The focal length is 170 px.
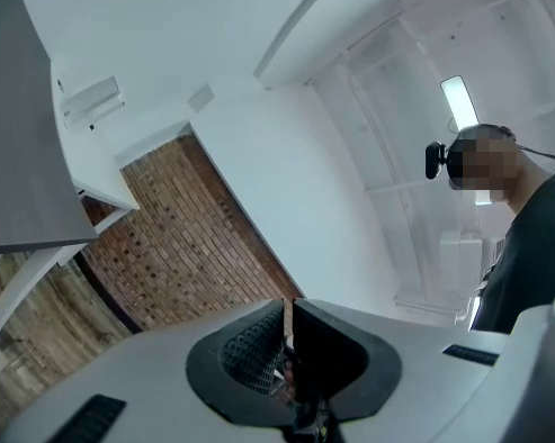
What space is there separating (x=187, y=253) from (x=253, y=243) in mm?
572

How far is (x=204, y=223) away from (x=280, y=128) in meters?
1.15

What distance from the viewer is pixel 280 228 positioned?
1.52m

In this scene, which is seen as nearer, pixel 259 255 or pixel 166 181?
pixel 166 181

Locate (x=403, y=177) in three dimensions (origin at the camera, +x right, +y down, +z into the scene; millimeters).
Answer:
(1503, -532, 1690)

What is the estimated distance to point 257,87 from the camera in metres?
1.24

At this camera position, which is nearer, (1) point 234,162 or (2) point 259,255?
(1) point 234,162

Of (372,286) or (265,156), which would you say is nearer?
(265,156)

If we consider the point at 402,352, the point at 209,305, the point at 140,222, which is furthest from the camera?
the point at 209,305

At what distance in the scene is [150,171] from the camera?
1144 millimetres

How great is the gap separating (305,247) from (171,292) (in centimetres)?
124.6

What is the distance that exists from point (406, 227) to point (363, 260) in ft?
2.55

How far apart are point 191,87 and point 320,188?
4.860 feet

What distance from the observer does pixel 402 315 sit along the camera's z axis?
2682mm

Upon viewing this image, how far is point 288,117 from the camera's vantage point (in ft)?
5.26

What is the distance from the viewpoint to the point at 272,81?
1.40 m

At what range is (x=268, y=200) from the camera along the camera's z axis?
147.5cm

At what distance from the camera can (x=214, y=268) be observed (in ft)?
4.46

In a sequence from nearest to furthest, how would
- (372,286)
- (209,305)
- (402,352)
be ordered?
1. (402,352)
2. (209,305)
3. (372,286)

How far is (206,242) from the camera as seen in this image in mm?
1344

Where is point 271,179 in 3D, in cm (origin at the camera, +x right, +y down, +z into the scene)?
(-5.2, -37.9, 149.4)

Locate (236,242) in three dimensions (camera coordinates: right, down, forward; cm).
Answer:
(-35.5, 18.2, 146.5)

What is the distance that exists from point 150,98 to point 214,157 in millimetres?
630
